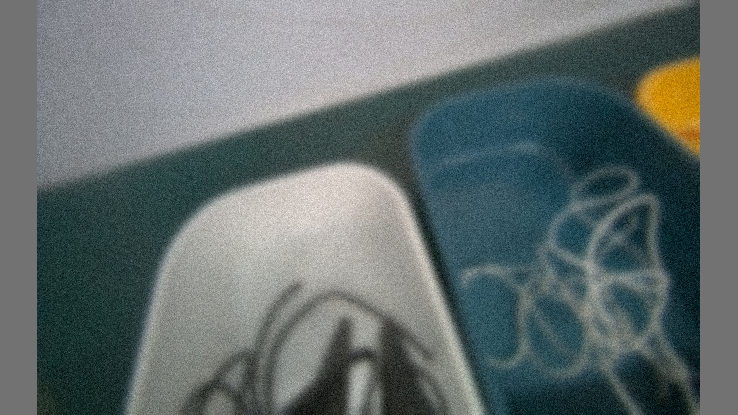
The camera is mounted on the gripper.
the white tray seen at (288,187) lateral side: left
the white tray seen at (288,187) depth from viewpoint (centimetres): 17
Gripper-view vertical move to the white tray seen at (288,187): up
